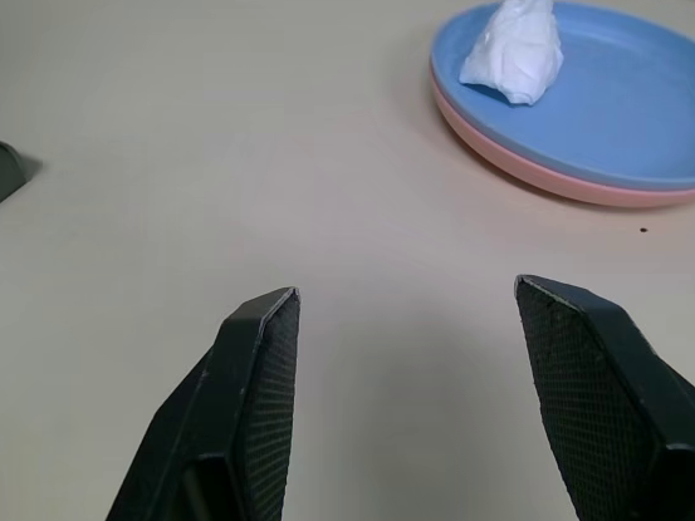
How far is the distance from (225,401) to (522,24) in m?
0.32

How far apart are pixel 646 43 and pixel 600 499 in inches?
14.91

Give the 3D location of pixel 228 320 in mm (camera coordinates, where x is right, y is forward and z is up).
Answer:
(-18, 77, -9)

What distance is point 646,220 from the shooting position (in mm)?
254

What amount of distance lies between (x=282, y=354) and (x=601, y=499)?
0.168 feet

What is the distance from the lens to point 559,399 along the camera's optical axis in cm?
8.0

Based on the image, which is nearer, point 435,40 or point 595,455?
point 595,455

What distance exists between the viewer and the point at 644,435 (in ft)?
0.19

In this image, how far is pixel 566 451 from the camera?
7.7 centimetres

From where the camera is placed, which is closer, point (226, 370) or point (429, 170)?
point (226, 370)

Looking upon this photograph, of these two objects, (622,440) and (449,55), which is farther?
(449,55)

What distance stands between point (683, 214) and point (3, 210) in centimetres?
34.7

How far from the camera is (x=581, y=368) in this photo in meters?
0.07

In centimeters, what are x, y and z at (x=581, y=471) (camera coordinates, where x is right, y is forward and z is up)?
(3.5, 7.2, -3.1)

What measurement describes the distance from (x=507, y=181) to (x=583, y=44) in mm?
161

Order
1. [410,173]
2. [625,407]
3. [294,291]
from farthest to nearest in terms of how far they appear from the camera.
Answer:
[410,173], [294,291], [625,407]

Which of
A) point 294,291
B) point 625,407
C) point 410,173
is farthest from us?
point 410,173

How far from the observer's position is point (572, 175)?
24.5 cm

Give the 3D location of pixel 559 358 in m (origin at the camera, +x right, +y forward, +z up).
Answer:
(0.035, 0.080, -0.016)

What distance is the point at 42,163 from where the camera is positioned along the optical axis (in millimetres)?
264

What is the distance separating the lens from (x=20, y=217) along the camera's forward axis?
24.1 cm

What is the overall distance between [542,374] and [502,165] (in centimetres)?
19.7

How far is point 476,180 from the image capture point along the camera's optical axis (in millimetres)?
271
